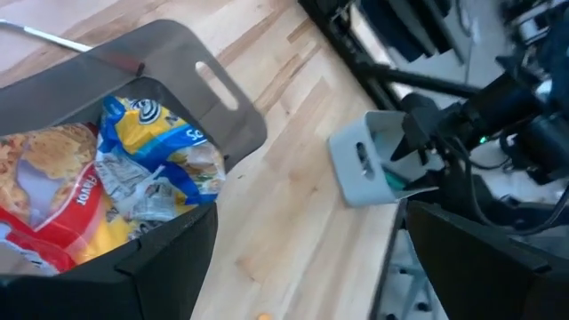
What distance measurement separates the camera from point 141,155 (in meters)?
0.180

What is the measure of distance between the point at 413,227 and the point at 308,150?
13.14 inches

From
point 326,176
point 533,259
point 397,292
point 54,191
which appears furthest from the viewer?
point 397,292

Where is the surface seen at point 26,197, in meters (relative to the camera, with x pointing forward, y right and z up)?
(0.140, -0.128, -0.017)

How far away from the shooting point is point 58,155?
0.556 ft

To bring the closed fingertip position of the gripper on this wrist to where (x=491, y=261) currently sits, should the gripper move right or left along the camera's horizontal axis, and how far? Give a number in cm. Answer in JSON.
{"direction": "right", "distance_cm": 3.9}

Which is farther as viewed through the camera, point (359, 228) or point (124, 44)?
point (359, 228)

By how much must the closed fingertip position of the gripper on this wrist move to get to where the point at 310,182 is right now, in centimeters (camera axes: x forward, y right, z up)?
(30.8, 2.4, -1.0)

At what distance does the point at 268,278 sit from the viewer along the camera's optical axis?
33.3cm

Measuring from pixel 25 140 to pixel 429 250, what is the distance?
19.9 cm

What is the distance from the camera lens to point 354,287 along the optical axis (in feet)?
1.373

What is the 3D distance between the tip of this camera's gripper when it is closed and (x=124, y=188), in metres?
0.136

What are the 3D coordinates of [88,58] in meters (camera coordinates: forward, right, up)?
(0.203, -0.141, 0.074)

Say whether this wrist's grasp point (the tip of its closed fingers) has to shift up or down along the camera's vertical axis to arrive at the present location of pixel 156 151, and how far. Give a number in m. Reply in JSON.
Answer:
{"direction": "up", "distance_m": 0.026}

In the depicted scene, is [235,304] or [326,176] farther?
[326,176]

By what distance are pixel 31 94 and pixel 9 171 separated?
0.075m

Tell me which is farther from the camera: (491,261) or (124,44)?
(124,44)

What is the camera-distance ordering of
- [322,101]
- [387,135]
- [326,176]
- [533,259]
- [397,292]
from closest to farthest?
1. [533,259]
2. [326,176]
3. [322,101]
4. [387,135]
5. [397,292]

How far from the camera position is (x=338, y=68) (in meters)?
0.541

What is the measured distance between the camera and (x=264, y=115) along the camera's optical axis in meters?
0.396

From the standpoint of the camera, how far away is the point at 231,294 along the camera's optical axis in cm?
30.1

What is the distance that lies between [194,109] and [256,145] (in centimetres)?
9.7

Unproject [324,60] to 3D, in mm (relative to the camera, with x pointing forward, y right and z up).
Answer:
(520, 69, 184)

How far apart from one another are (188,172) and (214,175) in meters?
0.019

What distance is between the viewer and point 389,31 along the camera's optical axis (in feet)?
5.285

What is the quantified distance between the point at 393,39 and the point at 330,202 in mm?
1528

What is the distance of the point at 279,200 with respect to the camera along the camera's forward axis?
14.70 inches
